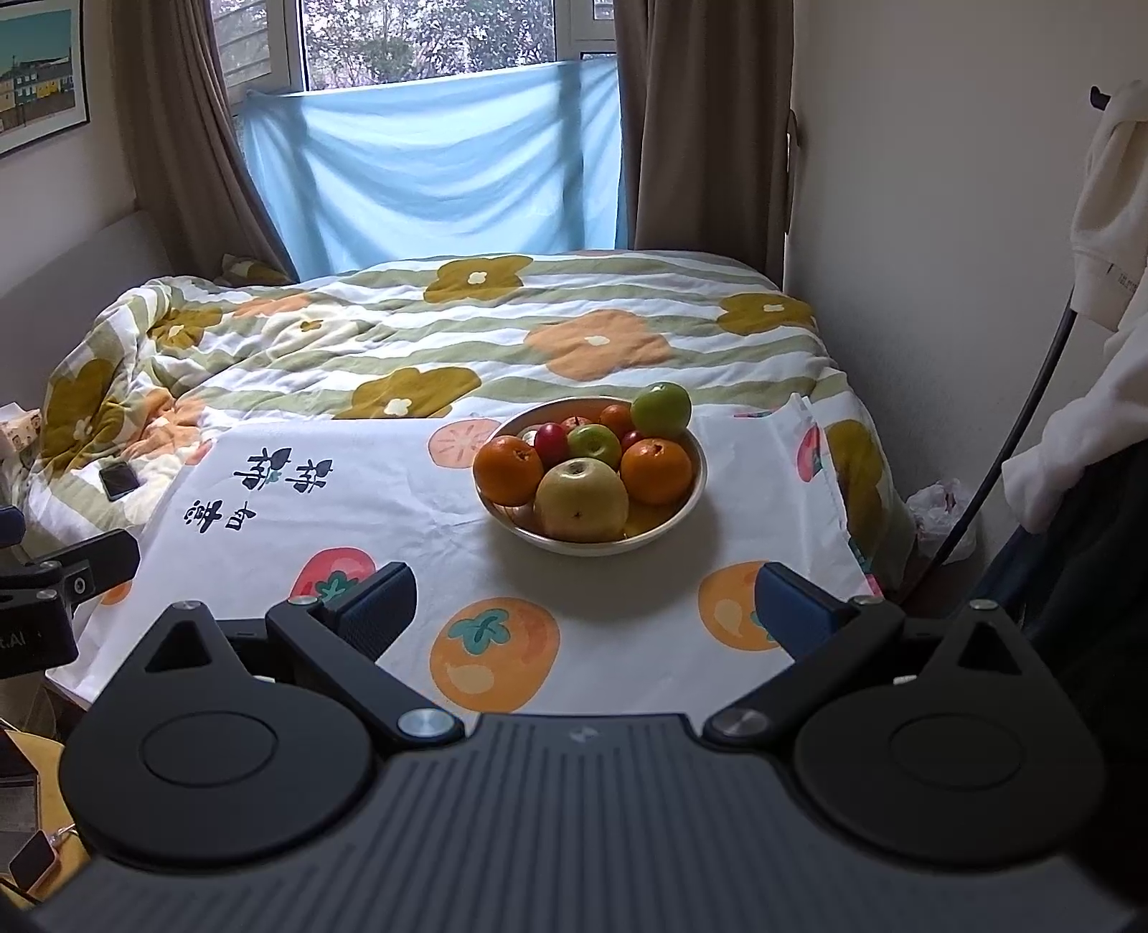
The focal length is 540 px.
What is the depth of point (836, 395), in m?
0.84
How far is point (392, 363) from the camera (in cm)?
105.9
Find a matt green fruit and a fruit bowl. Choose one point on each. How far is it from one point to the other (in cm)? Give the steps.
Matt green fruit: pixel (664, 410), depth ≈ 46.9 cm
Fruit bowl: pixel (647, 522), depth ≈ 43.6 cm
Difference in the image plane ≈ 9.6 cm
Depth difference = 46.9 − 43.6 = 3.3 cm
Distance = √(difference in the image plane² + depth difference²) = √(9.6² + 3.3²) = 10.2 cm
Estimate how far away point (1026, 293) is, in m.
0.57
